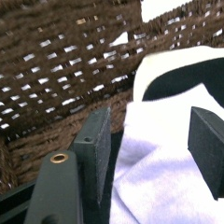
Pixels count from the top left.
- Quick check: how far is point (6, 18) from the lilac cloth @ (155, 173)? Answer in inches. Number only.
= 5.0
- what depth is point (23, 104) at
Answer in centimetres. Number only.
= 17.4
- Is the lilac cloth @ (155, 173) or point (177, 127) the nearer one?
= lilac cloth @ (155, 173)
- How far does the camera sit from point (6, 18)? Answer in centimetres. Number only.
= 11.8
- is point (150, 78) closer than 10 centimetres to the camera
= nope
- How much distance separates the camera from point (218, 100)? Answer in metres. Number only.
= 0.158
